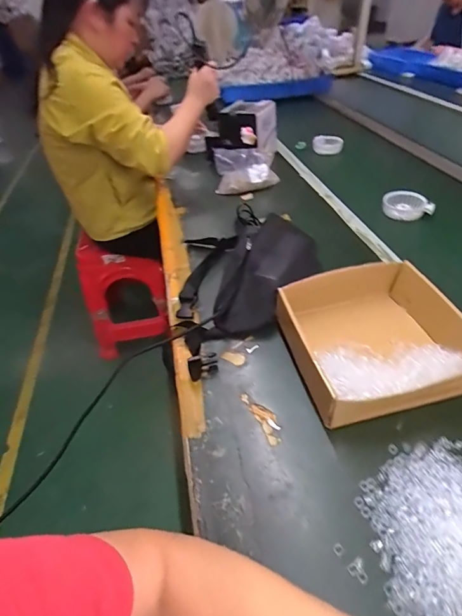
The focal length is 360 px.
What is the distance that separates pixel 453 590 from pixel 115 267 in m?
1.185

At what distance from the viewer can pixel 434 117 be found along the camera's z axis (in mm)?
1755

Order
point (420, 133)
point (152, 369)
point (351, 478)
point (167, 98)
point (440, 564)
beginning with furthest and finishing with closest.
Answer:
point (420, 133)
point (167, 98)
point (152, 369)
point (351, 478)
point (440, 564)

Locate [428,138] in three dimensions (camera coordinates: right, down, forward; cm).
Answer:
(97.9, -84.4, 177.6)

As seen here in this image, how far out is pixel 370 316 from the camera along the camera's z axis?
55.7 centimetres

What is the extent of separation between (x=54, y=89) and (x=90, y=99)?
105 mm

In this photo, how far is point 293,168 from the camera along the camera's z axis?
1009mm

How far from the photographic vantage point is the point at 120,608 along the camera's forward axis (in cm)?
23.0

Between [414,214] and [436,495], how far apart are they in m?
0.635

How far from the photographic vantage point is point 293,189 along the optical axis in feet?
3.223

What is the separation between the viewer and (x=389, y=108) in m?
1.989

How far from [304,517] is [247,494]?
6.2 cm

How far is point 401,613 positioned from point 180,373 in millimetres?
343

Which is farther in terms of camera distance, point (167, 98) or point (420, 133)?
point (420, 133)

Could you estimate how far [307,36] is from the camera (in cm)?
202.5

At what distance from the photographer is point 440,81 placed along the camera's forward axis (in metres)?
1.667

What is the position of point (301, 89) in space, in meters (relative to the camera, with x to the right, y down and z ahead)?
(0.330, -1.016, 1.666)

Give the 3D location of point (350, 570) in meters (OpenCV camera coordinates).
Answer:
(0.110, 0.241, 0.329)

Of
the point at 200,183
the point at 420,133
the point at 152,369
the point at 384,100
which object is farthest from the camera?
the point at 384,100

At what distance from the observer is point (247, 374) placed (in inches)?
19.77

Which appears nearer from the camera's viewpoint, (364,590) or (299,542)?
(364,590)

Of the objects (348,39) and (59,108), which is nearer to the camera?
(59,108)

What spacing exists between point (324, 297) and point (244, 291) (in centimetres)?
12.3
